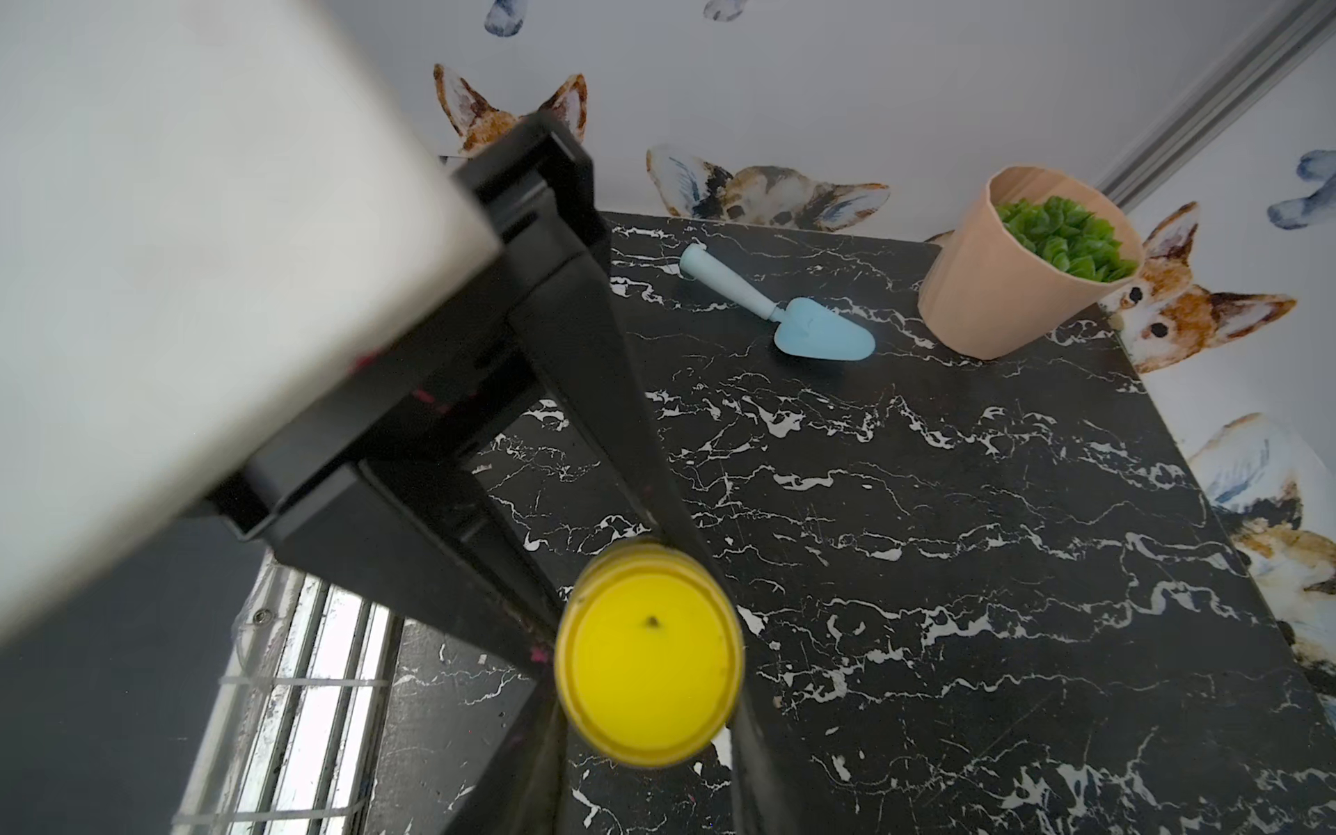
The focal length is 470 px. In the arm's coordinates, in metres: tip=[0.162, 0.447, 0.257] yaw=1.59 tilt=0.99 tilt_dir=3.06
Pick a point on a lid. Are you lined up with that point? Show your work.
Lid: at (651, 651)
Spot straight below the gripper: (651, 689)
Error right in the image ≈ -0.003 m
Error up in the image ≈ 0.005 m
Image right, in the arm's axes = (cos(yaw), sin(yaw)) = (cos(1.59), sin(1.59)) = (-0.019, 1.000)
Image up, in the arm's axes = (-sin(yaw), cos(yaw)) = (-1.000, -0.019)
Move = error right * image right + error up * image up = -0.003 * (-0.019, 1.000) + 0.005 * (-1.000, -0.019) = (-0.005, -0.003) m
New position = tip + move = (0.162, 0.447) + (-0.005, -0.003) = (0.157, 0.444) m
Length of the move = sqrt((-0.005)^2 + (-0.003)^2) = 0.006 m
Lined up (within 0.02 m)? 0.006 < 0.02, so yes
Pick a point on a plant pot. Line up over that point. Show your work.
Plant pot: at (1027, 289)
Spot straight below the gripper: (651, 689)
Error right in the image ≈ 0.326 m
Error up in the image ≈ 0.274 m
Image right, in the arm's axes = (cos(yaw), sin(yaw)) = (cos(1.59), sin(1.59)) = (-0.019, 1.000)
Image up, in the arm's axes = (-sin(yaw), cos(yaw)) = (-1.000, -0.019)
Move = error right * image right + error up * image up = 0.326 * (-0.019, 1.000) + 0.274 * (-1.000, -0.019) = (-0.280, 0.321) m
New position = tip + move = (0.162, 0.447) + (-0.280, 0.321) = (-0.118, 0.768) m
Length of the move = sqrt((-0.280)^2 + 0.321^2) = 0.426 m
Lined up to begin with (within 0.02 m)? 0.426 >= 0.02, so no
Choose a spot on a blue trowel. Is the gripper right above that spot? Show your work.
Blue trowel: at (795, 319)
Spot straight below the gripper: (651, 689)
Error right in the image ≈ 0.171 m
Error up in the image ≈ 0.300 m
Image right, in the arm's axes = (cos(yaw), sin(yaw)) = (cos(1.59), sin(1.59)) = (-0.019, 1.000)
Image up, in the arm's axes = (-sin(yaw), cos(yaw)) = (-1.000, -0.019)
Move = error right * image right + error up * image up = 0.171 * (-0.019, 1.000) + 0.300 * (-1.000, -0.019) = (-0.303, 0.165) m
New position = tip + move = (0.162, 0.447) + (-0.303, 0.165) = (-0.141, 0.612) m
Length of the move = sqrt((-0.303)^2 + 0.165^2) = 0.345 m
Lined up (within 0.02 m)? 0.345 >= 0.02, so no
